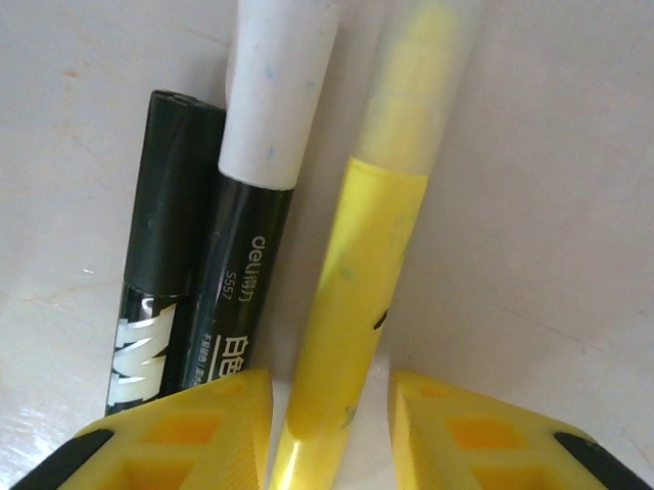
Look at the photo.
Question: Where does the white cap sit laterally compared with the fingertips?
Answer: Left: 9mm.

Question: Find the offset of the black pen near (164, 235) from the fingertip point, expressed in the gripper frame.
Answer: Left: 32mm, then up: 40mm, then back: 1mm.

Question: How long is a straight line from the fingertips to the yellow pen near (363, 265)?
Answer: 38mm.

Question: Compute the up-down displacement of the white cap from the gripper's pointing axis in the gripper frame.
Answer: Up: 67mm.

